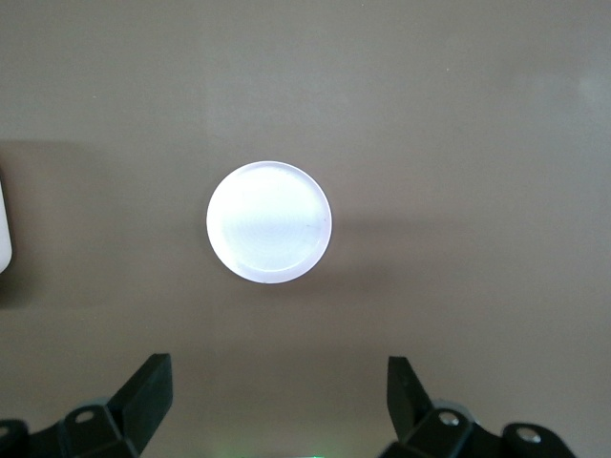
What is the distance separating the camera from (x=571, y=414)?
642 millimetres

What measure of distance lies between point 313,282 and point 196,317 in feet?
0.649

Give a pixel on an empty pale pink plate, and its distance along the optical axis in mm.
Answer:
(270,220), 562 mm

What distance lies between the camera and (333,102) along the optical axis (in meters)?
0.533

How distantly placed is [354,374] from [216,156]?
41.7 centimetres

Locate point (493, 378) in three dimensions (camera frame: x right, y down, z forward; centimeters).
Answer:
(31.7, 25.3, 62.7)

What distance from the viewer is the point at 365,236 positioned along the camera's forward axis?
0.573m

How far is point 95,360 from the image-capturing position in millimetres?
607

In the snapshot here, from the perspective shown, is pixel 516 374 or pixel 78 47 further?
pixel 516 374

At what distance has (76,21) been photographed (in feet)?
1.655

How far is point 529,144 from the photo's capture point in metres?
0.550

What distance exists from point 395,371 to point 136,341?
1.878ft

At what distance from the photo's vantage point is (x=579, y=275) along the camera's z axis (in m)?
0.593

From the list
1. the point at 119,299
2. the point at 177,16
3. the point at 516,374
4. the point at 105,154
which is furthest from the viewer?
the point at 516,374

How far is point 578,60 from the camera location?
528mm

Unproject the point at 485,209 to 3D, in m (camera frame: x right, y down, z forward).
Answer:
(0.274, -0.033, 0.569)

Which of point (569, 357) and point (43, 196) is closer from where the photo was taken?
point (43, 196)

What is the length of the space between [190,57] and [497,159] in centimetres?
47.3
